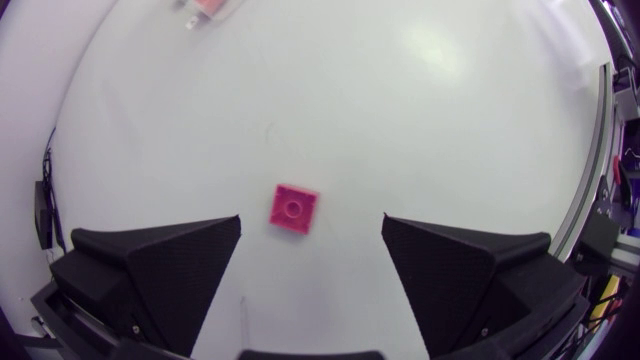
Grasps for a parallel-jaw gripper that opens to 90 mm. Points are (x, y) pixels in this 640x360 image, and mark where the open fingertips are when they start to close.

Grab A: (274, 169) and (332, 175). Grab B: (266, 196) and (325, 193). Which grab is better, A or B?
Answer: B

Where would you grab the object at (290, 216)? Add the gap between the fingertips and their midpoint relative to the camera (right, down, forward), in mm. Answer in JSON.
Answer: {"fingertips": [[264, 198], [327, 217]], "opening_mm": 56, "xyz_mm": [-13, 37, 185]}

